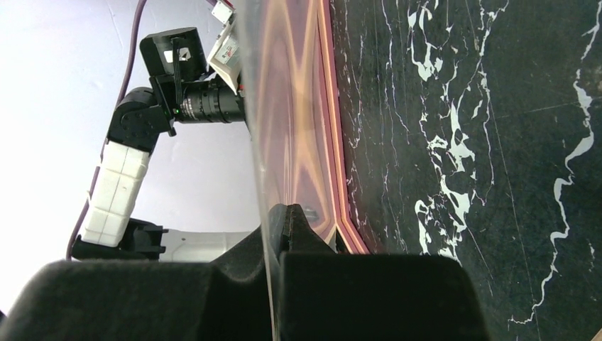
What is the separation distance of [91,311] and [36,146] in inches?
35.86

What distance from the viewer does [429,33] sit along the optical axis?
168 mm

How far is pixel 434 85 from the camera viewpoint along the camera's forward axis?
0.581 feet

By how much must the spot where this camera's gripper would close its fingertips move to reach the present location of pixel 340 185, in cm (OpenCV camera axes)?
(6.3, -0.1, 29.1)

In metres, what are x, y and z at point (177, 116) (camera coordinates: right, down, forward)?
(-0.166, -0.077, 0.409)

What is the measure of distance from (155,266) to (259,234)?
0.226ft

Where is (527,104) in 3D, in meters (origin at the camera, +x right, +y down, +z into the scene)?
(0.091, -0.028, 0.122)

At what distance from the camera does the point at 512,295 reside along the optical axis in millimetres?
163

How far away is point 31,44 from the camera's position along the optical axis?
62.7 centimetres

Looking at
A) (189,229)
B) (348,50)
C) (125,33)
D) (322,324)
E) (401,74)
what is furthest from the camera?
(189,229)

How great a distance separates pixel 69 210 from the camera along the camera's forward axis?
2.612ft

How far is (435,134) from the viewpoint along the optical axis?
191 mm

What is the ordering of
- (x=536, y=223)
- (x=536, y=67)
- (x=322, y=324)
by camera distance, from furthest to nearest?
1. (x=536, y=223)
2. (x=536, y=67)
3. (x=322, y=324)

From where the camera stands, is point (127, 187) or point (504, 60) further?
point (127, 187)

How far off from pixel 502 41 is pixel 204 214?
0.88 metres

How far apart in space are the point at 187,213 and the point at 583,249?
0.89 m

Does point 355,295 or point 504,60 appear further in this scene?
point 504,60

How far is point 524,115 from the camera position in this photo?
12.5 cm

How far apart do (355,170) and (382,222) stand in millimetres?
76

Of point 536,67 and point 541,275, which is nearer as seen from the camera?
point 536,67

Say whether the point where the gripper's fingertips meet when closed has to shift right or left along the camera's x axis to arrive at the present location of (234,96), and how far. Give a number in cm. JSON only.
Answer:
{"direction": "left", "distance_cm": 7.4}

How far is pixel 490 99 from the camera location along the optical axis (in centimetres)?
14.0

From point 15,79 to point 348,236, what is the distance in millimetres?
762

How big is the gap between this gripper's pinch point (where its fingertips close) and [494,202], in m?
0.11

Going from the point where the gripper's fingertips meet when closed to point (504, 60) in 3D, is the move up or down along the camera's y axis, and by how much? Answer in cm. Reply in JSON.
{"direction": "up", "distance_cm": 6.5}

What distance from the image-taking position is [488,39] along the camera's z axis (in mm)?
132

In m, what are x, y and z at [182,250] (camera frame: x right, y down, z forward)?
(-0.204, 0.131, 0.524)
